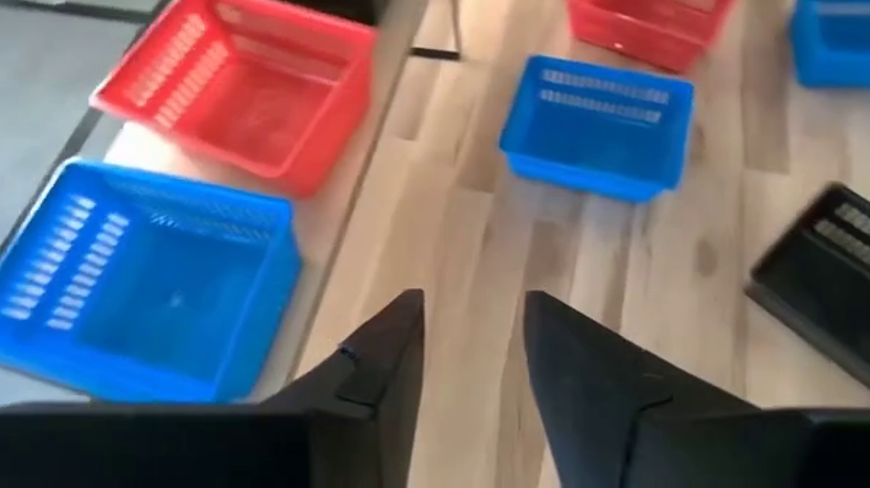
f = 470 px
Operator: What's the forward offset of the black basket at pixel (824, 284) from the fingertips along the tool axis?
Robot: around 257mm
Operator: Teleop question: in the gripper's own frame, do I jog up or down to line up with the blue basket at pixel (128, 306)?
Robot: down
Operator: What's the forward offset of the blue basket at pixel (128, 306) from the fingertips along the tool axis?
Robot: around 164mm
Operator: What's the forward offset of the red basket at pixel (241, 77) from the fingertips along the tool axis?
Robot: around 283mm
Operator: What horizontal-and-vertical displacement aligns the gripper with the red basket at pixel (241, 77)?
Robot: left 165mm, up 44mm
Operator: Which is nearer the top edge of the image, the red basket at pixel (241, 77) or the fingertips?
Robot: the red basket at pixel (241, 77)
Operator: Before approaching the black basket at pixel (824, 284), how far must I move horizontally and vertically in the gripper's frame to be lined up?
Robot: right 312mm, down 120mm
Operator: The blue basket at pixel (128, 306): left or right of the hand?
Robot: left
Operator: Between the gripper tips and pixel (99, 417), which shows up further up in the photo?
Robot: the gripper tips
